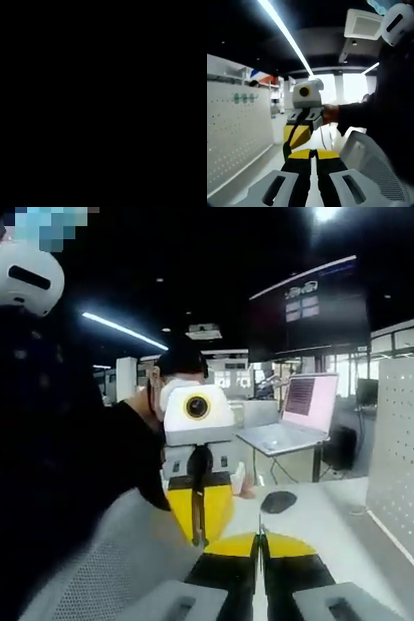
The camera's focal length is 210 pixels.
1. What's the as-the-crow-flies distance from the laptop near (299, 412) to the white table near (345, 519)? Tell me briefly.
Looks like 21.1 inches.
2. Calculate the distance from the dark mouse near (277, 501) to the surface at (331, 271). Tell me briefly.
Looks like 30.3 inches.
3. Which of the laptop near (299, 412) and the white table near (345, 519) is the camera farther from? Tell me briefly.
The laptop, by depth.
